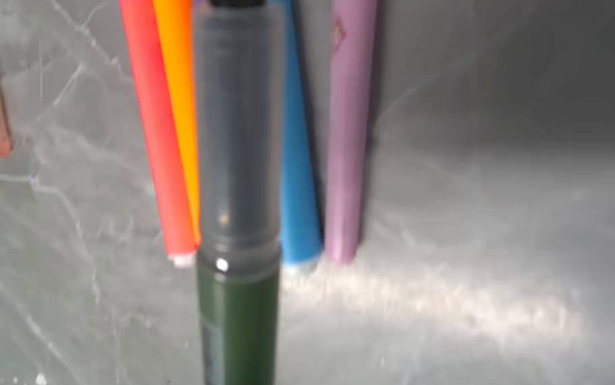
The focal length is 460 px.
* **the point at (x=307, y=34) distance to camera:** 136 millimetres
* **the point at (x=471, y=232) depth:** 138 millimetres
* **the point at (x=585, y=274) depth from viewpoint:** 131 millimetres
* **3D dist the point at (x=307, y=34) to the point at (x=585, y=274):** 94 millimetres
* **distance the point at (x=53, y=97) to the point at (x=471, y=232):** 179 millimetres
